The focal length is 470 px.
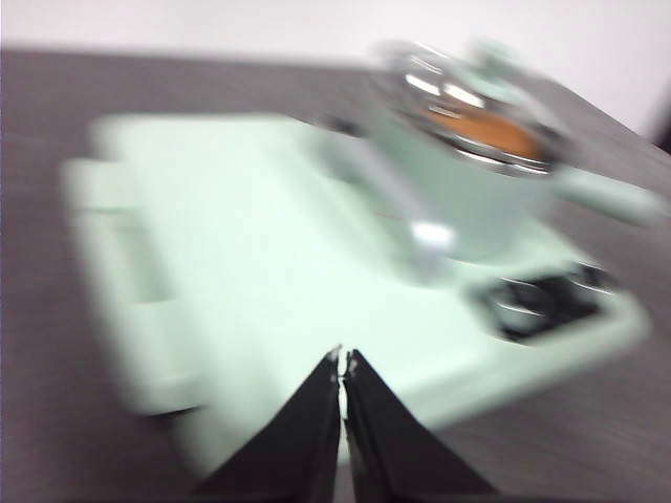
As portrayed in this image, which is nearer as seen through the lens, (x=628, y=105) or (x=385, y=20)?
(x=385, y=20)

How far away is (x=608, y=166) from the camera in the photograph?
0.722m

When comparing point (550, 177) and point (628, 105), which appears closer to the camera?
point (550, 177)

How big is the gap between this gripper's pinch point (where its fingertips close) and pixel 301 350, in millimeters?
111

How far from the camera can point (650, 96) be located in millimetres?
1350

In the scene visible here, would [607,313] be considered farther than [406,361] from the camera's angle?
Yes

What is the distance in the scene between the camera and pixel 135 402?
0.914 feet

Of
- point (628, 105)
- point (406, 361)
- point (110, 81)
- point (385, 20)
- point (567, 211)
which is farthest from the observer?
point (628, 105)

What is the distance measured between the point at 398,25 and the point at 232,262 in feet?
2.175

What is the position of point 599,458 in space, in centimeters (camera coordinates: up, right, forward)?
(-14.5, 17.9, 33.4)

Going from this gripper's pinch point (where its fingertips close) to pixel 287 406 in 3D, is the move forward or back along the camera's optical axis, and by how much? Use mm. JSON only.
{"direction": "back", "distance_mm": 32}

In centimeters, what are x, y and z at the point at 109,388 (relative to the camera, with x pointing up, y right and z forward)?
(-8.0, -13.7, 28.1)

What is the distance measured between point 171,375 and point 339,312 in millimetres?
88

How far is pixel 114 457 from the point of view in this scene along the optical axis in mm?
254

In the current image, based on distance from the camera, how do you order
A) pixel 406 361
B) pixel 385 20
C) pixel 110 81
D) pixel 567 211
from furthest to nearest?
pixel 385 20 → pixel 567 211 → pixel 110 81 → pixel 406 361

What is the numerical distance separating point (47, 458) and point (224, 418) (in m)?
0.117

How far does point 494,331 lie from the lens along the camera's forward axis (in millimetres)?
315

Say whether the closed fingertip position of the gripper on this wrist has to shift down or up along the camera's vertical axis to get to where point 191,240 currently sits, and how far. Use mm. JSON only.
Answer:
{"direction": "up", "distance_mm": 36}

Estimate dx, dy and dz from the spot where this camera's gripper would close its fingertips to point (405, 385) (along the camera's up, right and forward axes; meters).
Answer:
(-0.036, 0.030, 0.113)

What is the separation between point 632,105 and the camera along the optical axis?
1.330 metres

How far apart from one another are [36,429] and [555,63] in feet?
3.725

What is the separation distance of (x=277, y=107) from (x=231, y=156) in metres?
0.268

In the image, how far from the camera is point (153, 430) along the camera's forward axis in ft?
0.885

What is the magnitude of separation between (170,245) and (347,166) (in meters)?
0.122

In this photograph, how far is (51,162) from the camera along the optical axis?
1.355 feet

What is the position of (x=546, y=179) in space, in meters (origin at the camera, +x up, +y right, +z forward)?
(0.052, 0.145, 0.341)

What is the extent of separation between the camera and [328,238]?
29.8 centimetres
